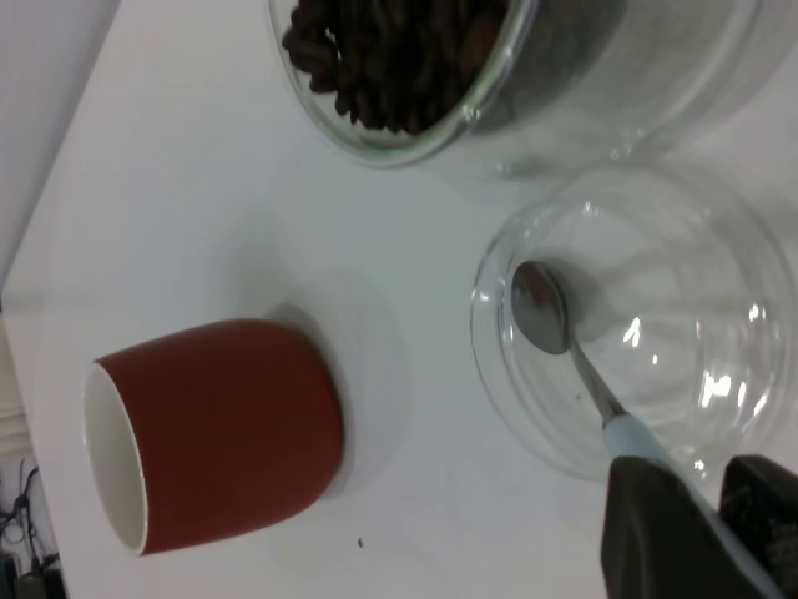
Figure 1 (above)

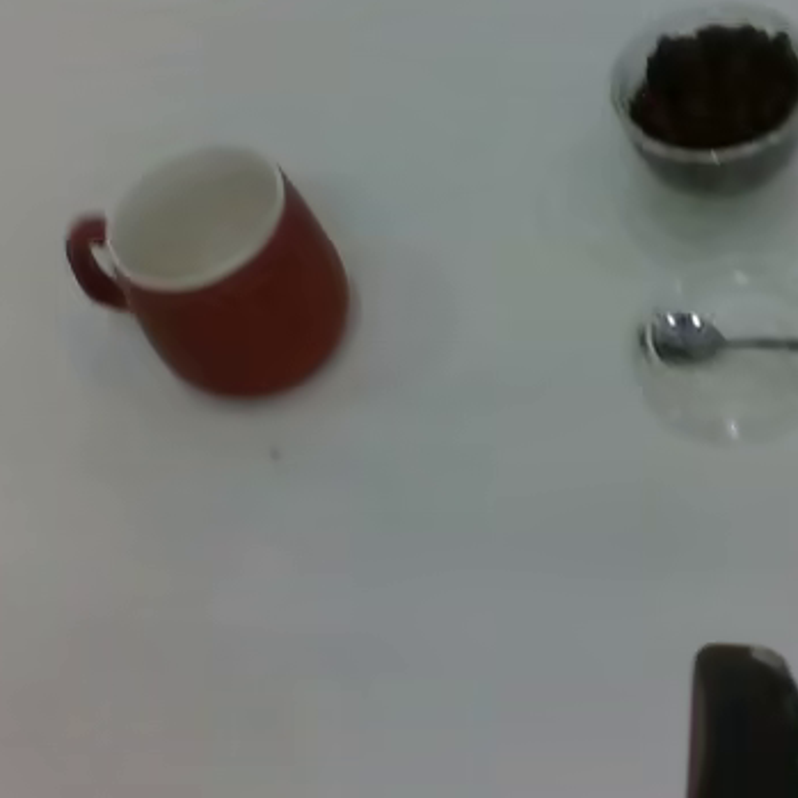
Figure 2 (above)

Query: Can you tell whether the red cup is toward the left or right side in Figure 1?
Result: Left
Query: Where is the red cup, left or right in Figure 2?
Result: Left
